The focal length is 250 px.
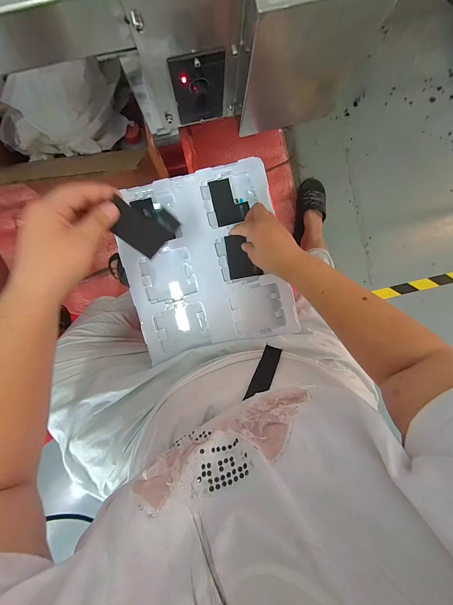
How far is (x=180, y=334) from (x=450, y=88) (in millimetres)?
1360

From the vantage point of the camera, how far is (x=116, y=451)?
0.377 meters

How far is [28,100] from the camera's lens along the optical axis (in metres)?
0.535

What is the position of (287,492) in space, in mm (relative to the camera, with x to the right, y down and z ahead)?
(38, 117, 153)

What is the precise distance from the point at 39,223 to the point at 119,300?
38.8 centimetres

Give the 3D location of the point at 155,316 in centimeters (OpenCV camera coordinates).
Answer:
(-12.8, 2.6, 44.8)

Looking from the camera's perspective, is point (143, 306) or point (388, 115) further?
point (388, 115)

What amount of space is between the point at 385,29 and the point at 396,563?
143.3 centimetres

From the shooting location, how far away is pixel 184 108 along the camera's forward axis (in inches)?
12.26

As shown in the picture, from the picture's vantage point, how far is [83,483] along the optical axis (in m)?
0.418

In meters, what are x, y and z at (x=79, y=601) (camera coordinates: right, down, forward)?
(-0.078, 0.158, 0.131)

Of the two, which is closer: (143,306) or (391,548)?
(391,548)

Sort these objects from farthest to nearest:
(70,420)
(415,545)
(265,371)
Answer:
(70,420) > (265,371) > (415,545)

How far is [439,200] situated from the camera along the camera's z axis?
969 millimetres

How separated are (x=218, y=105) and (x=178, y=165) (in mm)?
159

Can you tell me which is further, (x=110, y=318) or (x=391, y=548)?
(x=110, y=318)

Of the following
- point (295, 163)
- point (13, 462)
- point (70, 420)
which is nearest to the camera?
point (13, 462)

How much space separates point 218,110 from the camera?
327 mm

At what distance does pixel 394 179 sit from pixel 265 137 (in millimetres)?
530

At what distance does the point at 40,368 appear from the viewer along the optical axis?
0.781 feet

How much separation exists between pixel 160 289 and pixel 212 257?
0.109 meters

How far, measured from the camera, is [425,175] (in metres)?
0.960

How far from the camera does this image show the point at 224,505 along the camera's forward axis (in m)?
0.166
